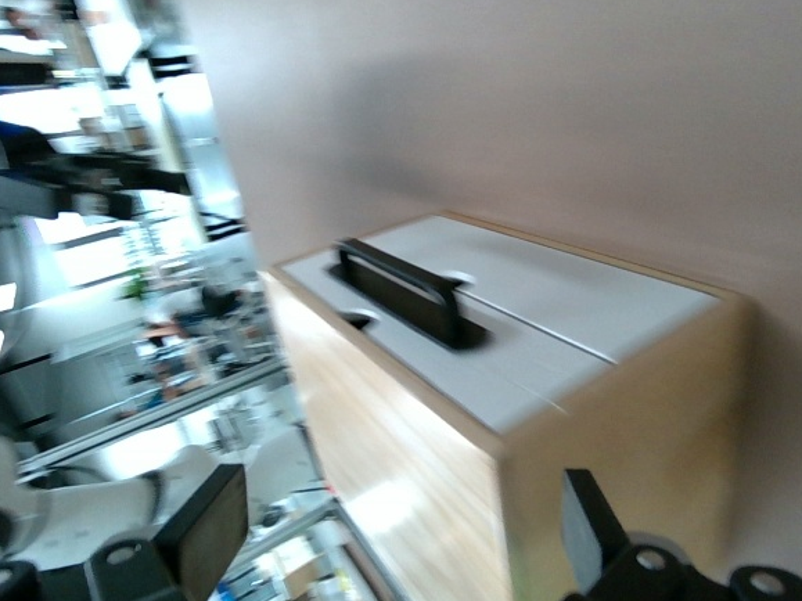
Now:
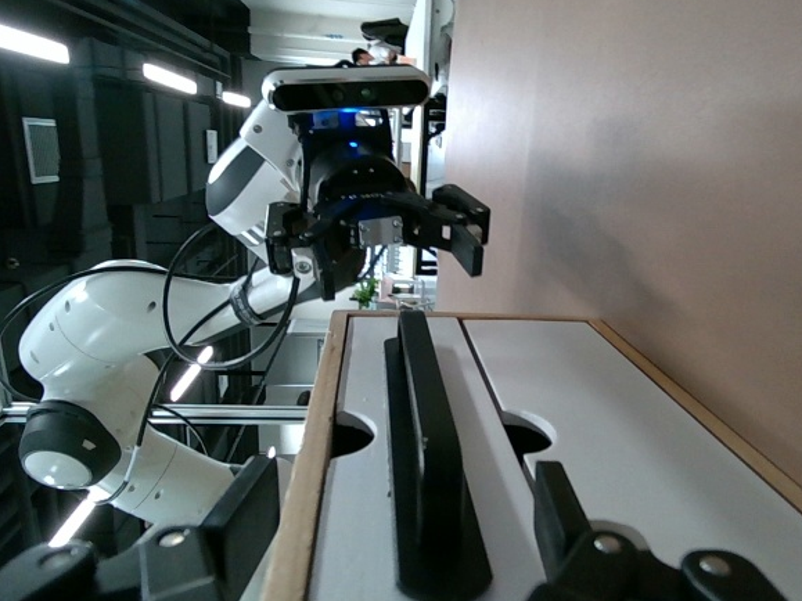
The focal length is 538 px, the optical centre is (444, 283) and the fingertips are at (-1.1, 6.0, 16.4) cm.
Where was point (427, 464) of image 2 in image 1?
[444, 297]
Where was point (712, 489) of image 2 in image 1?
[565, 270]
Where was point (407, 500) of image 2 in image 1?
[432, 324]
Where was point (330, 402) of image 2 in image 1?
[326, 309]
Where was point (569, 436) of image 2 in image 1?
[481, 275]
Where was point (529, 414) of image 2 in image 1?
[451, 273]
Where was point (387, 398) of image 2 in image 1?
[362, 295]
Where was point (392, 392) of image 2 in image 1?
[366, 290]
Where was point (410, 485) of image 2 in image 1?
[429, 317]
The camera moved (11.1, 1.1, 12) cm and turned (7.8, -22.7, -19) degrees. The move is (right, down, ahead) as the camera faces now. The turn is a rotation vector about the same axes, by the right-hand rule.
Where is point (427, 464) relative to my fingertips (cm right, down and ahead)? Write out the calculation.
Same point in image 1: (444, 297)
Lens distortion: small
With the camera's turn undone = (444, 297) rotated by (-7.8, 22.7, 19) degrees = (648, 412)
Disparity in x = 648 − 427 = 221 px
Pixels from centre = 648 − 444 = 204 px
Depth = (focal length × move right − pixels from centre × move ahead) ÷ disparity = (538 × 11.1 − 204 × 12) ÷ 221 = (5971.8 − 2448) ÷ 221 = 3523.8 ÷ 221 = 15.9 cm
Right of the camera = (x − centre x) × depth ÷ focal length = (427 − 444) × 15.9 ÷ 538 = -0.5 cm
Down from the camera = (y − centre y) × depth ÷ focal length = (464 − 283) × 15.9 ÷ 538 = 5.3 cm
Offset = (right, down, depth) − fingertips = (-0.5, 5.3, 15.9) − (-1.1, 6.0, 16.4) = (0.6, -0.7, -0.5) cm
Between the fingers? yes
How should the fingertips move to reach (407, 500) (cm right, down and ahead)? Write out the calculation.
Same point in image 1: (432, 324)
Lens distortion: small
With the camera's turn undone = (432, 324) rotated by (-7.8, 22.7, 19) degrees = (626, 435)
Disparity in x = 626 − 407 = 219 px
Pixels from centre = 626 − 444 = 182 px
Depth = (focal length × move right − pixels from centre × move ahead) ÷ disparity = (538 × 11.1 − 182 × 12) ÷ 219 = (5971.8 − 2184) ÷ 219 = 3787.8 ÷ 219 = 17.3 cm
Right of the camera = (x − centre x) × depth ÷ focal length = (407 − 444) × 17.3 ÷ 538 = -1.2 cm
Down from the camera = (y − centre y) × depth ÷ focal length = (500 − 283) × 17.3 ÷ 538 = 7.0 cm
Offset = (right, down, depth) − fingertips = (-1.2, 7.0, 17.3) − (-1.1, 6.0, 16.4) = (-0.1, 1.0, 0.9) cm
Between the fingers? maybe
